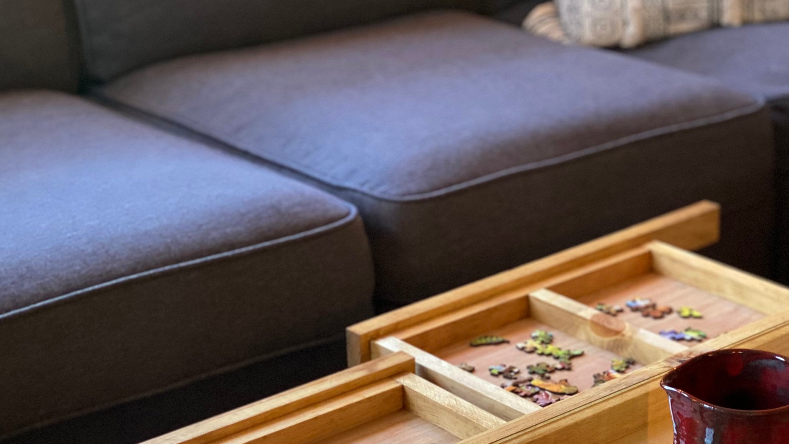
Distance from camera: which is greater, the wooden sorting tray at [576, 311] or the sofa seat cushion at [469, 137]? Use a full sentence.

Of the wooden sorting tray at [576, 311] and the sofa seat cushion at [469, 137], the camera is farther from the sofa seat cushion.

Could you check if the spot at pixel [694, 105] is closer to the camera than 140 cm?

No

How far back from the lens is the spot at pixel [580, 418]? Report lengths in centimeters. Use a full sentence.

The z-distance from the camera to the spot at pixel [580, 418] is 123.1 cm.

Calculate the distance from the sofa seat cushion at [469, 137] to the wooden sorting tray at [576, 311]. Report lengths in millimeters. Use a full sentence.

The estimated distance from the wooden sorting tray at [576, 311] to the sofa seat cushion at [469, 137] is 341 mm.

